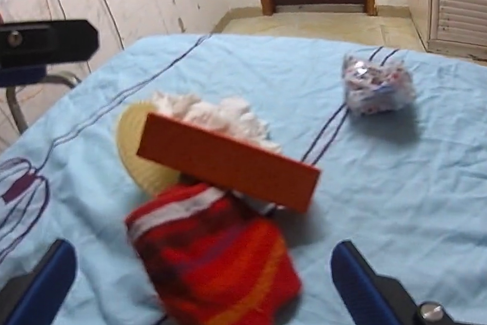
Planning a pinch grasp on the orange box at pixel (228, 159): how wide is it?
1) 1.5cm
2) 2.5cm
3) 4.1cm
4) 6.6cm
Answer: 2
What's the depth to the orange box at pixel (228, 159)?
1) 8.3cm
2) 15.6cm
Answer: 2
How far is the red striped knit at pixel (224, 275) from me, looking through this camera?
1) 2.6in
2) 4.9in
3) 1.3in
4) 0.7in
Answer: 2
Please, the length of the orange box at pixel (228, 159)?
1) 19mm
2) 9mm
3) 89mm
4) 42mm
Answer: 3
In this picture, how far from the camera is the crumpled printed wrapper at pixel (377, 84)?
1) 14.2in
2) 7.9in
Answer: 2
